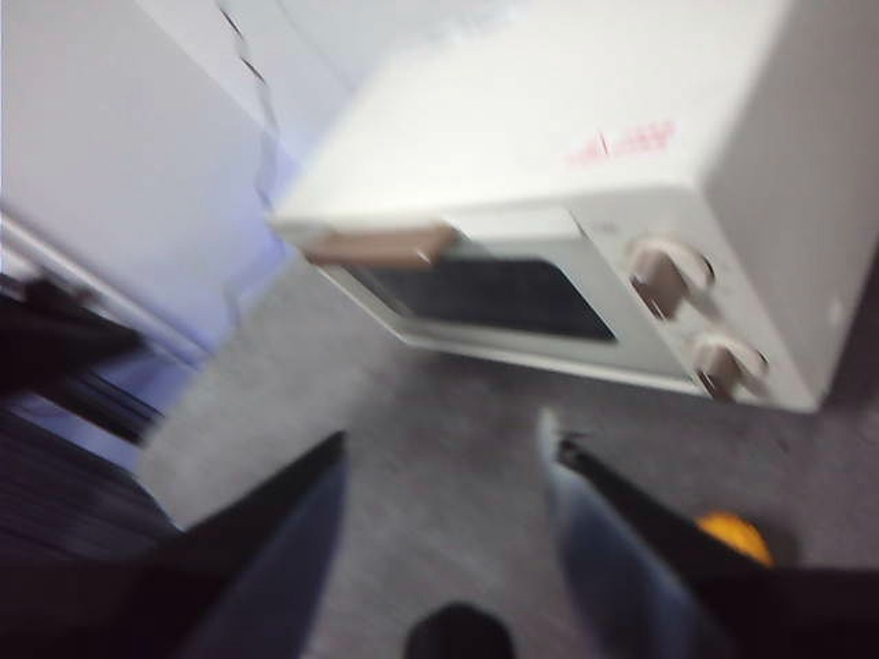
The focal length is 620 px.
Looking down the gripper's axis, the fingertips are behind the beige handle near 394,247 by 221 millimeters.
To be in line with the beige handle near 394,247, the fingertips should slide 30 millimeters to the left.
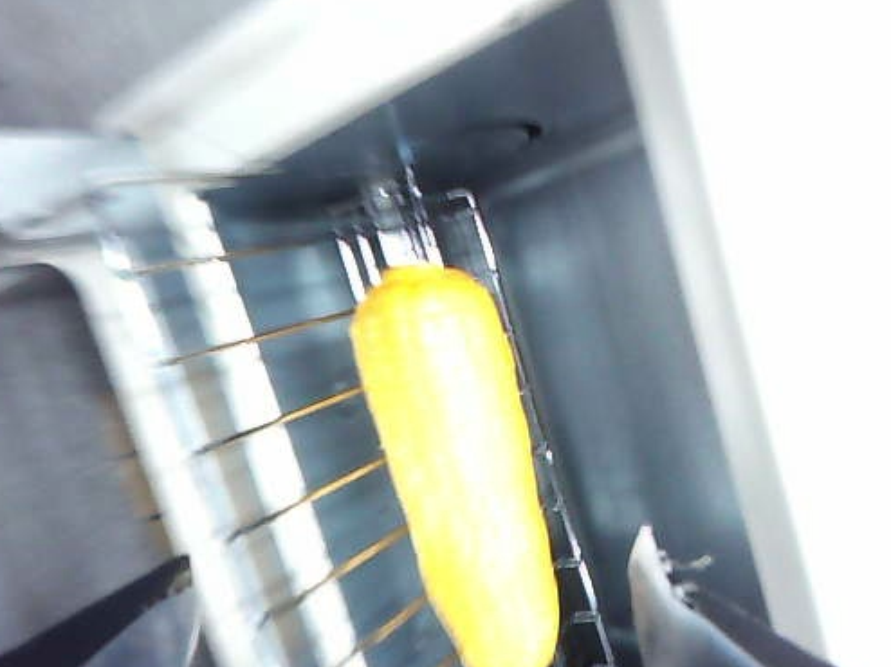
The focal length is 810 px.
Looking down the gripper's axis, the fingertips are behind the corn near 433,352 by 94 millimeters.
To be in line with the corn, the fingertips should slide 3 millimeters to the right.
